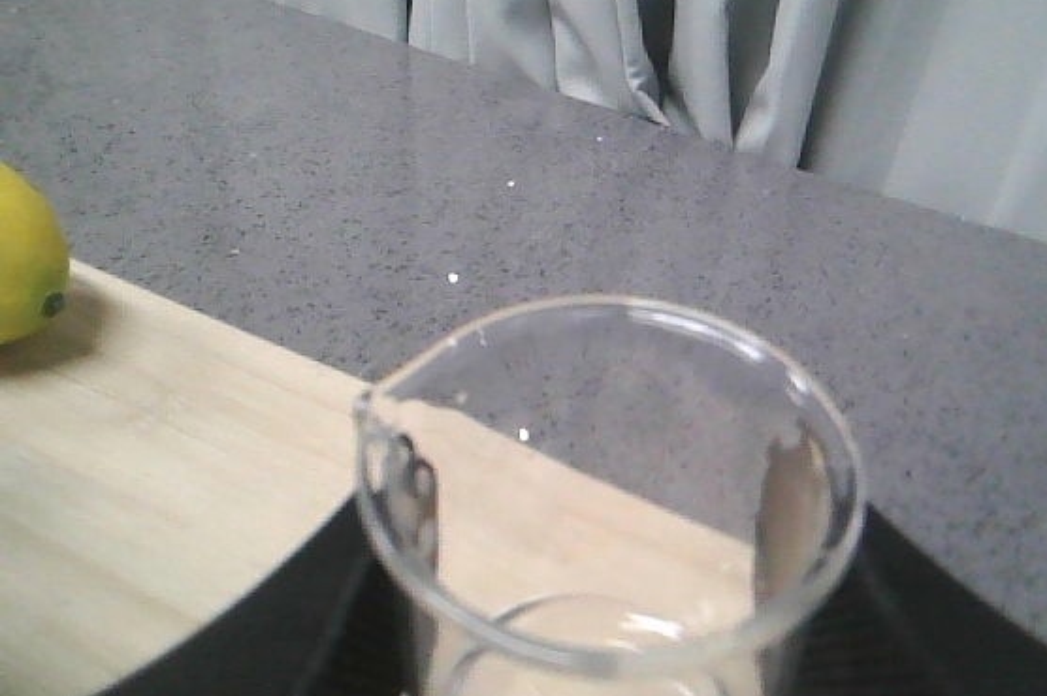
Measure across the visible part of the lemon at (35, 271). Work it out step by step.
Real span ≈ 4.6 cm
Edge pixels: (35, 187), (35, 333)
Apparent span = 333 - 187 = 146 px
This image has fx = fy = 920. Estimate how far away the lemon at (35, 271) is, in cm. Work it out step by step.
Distance from the camera = focal length * real span / apparent span = 920 * 4.6 / 146 = 29.0 cm
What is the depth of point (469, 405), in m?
0.109
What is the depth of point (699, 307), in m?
0.411
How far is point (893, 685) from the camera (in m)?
0.075
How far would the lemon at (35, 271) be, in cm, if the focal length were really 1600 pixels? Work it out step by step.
Distance from the camera = focal length * real span / apparent span = 1600 * 4.6 / 146 = 50.4 cm
